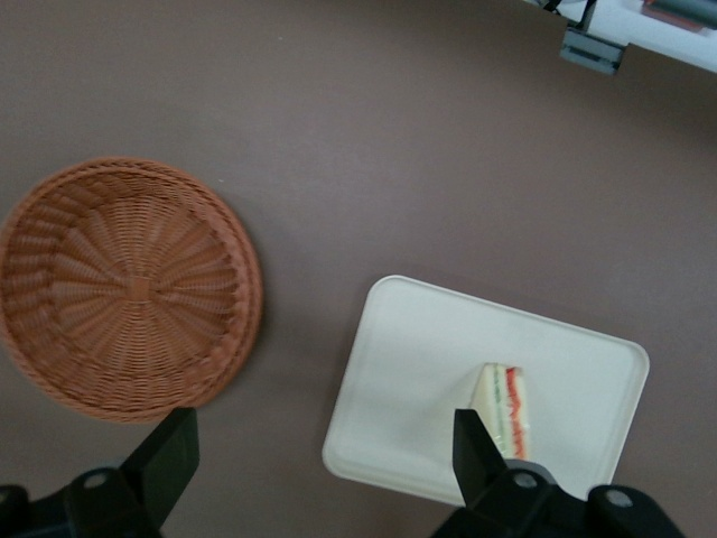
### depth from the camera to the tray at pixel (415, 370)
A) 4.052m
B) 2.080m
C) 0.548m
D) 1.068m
C

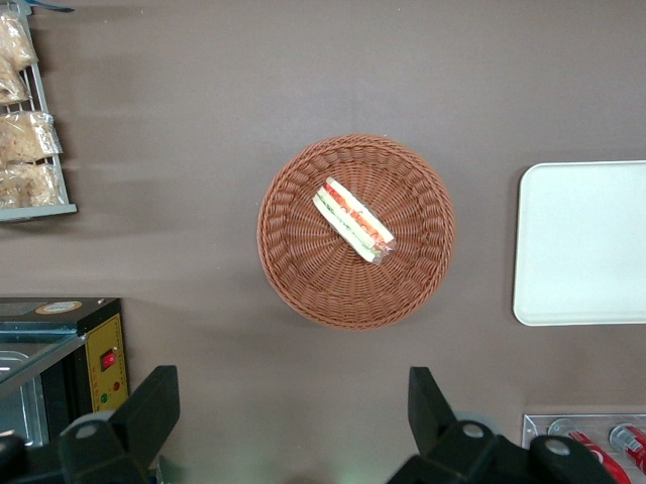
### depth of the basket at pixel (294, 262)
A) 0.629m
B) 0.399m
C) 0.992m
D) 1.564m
A

